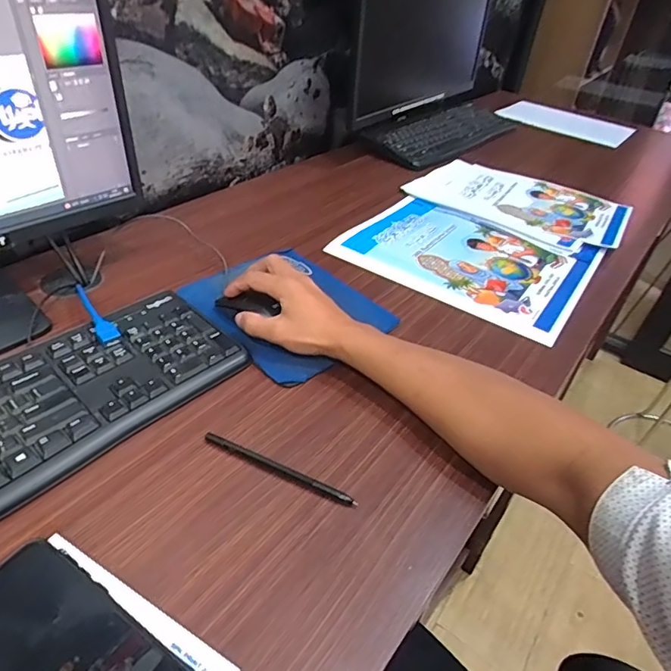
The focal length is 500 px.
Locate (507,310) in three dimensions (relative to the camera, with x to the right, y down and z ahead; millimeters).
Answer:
(217, -31, 627)

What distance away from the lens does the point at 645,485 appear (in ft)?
1.05

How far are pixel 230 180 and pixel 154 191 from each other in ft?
0.52

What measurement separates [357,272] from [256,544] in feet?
1.33

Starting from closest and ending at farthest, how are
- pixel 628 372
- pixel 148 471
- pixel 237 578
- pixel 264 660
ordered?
pixel 264 660 < pixel 237 578 < pixel 148 471 < pixel 628 372

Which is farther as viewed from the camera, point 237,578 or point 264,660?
point 237,578

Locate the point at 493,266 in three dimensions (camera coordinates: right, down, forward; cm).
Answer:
(22.3, -9.8, 70.2)

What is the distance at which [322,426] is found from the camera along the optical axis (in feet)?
1.49

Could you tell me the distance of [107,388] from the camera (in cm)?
44.2

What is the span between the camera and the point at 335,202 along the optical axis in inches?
34.17

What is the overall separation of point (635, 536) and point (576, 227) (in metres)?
0.65

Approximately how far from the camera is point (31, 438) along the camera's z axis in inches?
15.43

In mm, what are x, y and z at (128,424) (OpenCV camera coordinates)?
(-174, 75, 417)

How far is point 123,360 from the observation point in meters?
0.47

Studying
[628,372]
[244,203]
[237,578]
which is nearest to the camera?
[237,578]

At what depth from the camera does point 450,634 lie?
1.04 meters

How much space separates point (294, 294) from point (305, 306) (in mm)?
16

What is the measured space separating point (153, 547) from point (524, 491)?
0.940 ft

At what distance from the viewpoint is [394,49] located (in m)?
1.31

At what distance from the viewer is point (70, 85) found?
1.604 feet

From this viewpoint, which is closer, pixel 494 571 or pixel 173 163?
pixel 173 163

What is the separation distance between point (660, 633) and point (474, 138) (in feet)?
3.50

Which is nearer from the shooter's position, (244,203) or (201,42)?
(201,42)
